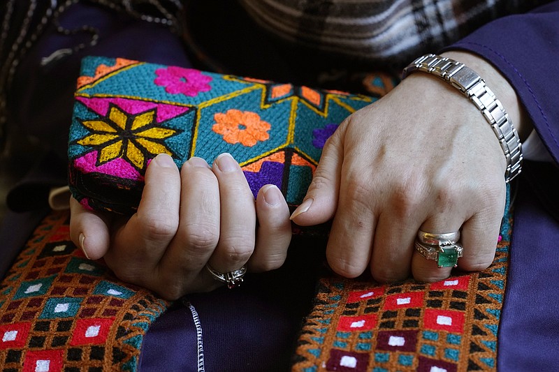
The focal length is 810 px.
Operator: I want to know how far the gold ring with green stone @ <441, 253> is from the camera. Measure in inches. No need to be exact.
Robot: 14
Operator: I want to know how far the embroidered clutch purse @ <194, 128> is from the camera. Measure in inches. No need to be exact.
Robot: 15
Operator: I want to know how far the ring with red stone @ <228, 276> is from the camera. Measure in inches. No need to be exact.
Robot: 15
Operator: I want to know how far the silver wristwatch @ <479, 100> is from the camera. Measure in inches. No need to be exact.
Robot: 15
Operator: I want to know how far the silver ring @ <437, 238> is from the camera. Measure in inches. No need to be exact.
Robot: 14
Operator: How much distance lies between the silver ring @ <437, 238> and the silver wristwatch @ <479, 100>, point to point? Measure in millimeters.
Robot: 69
